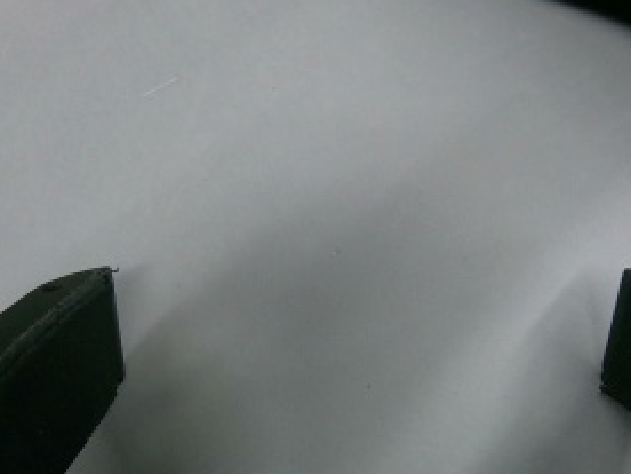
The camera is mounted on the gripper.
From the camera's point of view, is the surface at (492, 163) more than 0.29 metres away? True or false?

False

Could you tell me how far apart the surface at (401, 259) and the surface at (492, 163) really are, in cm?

3.6 centimetres

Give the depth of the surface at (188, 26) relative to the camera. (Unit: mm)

149 millimetres

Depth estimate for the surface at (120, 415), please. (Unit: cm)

10.1 centimetres

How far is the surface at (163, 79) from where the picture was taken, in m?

0.140 metres

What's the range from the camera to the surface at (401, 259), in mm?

116 millimetres

